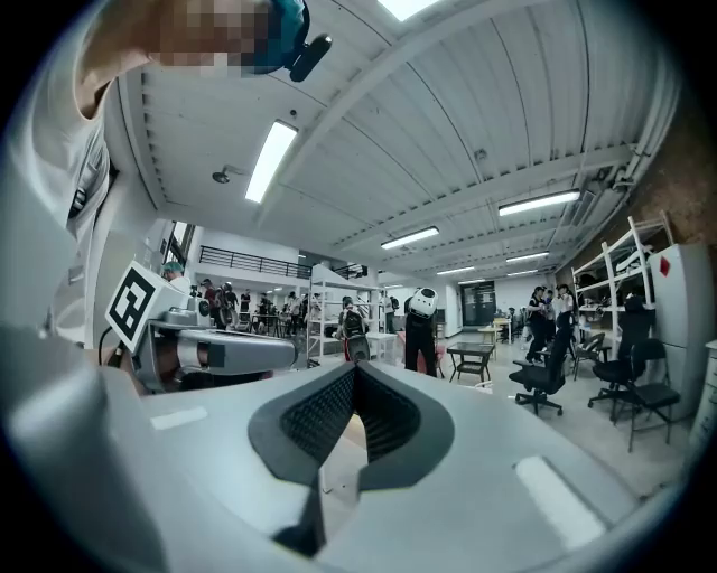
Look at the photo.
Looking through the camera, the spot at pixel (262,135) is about one hundred thirty-four centimetres away.
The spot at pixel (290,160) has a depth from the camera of one hundred fifty-three centimetres.
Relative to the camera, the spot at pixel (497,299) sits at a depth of five hundred nineteen centimetres.
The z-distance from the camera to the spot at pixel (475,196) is one hundred ninety-six centimetres.
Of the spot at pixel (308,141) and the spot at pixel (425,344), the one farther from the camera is the spot at pixel (425,344).
